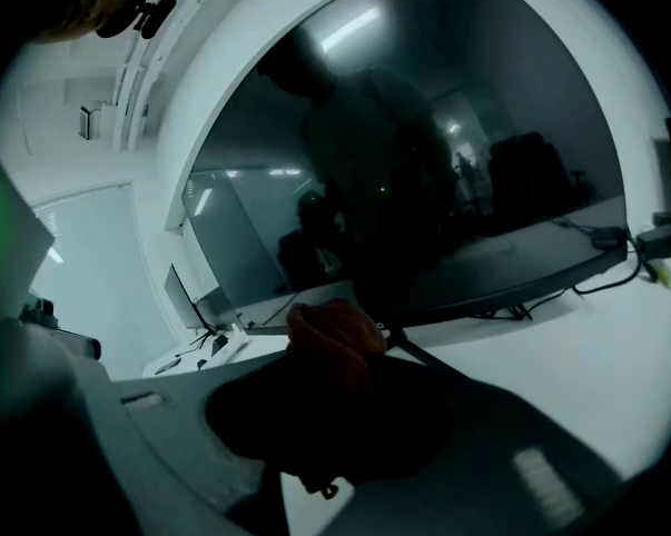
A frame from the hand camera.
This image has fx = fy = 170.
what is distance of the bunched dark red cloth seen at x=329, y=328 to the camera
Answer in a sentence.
The bunched dark red cloth seen at x=329, y=328 lies at roughly 10 cm from the camera.

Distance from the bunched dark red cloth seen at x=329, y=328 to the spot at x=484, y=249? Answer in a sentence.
Measured in 3D, the distance from the spot at x=484, y=249 to the bunched dark red cloth seen at x=329, y=328 is 13 cm.

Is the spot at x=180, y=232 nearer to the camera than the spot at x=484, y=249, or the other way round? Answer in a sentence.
Of the spot at x=180, y=232 and the spot at x=484, y=249, the one nearer the lens is the spot at x=484, y=249.

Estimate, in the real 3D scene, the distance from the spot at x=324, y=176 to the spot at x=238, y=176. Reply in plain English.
Straight-line distance, the spot at x=324, y=176 to the spot at x=238, y=176: 13 cm.

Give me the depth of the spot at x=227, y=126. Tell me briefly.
The spot at x=227, y=126 is at a depth of 16 cm.

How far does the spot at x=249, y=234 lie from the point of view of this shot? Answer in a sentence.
The camera is separated from the spot at x=249, y=234 by 22 cm.

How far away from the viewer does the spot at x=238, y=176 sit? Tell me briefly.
The spot at x=238, y=176 sits 19 cm from the camera.

